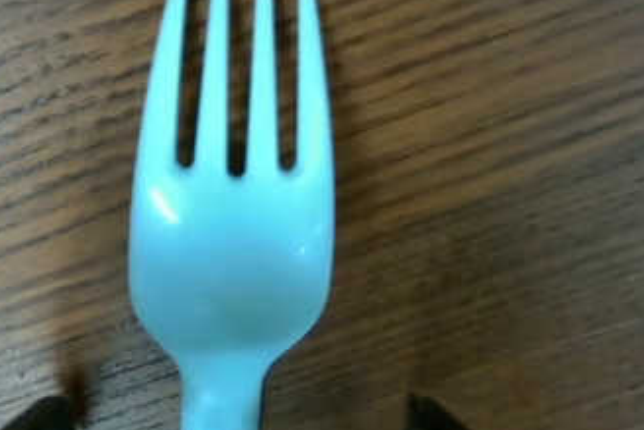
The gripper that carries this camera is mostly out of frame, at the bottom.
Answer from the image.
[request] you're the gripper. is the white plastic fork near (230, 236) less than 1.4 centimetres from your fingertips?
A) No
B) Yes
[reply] A)
